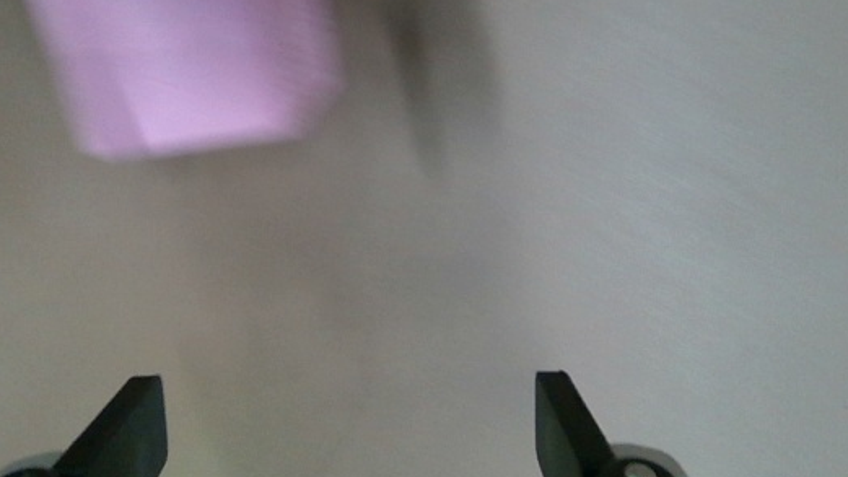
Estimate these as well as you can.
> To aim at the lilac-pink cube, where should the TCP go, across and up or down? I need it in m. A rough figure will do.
Left by 0.04 m, then up by 0.09 m
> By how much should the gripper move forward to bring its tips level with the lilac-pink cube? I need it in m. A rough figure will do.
About 0.01 m
